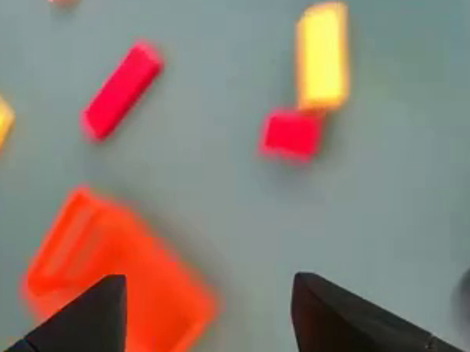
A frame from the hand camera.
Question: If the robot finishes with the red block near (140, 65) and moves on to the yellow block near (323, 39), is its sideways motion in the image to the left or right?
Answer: right

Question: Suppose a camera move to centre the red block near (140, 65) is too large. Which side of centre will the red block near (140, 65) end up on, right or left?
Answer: right

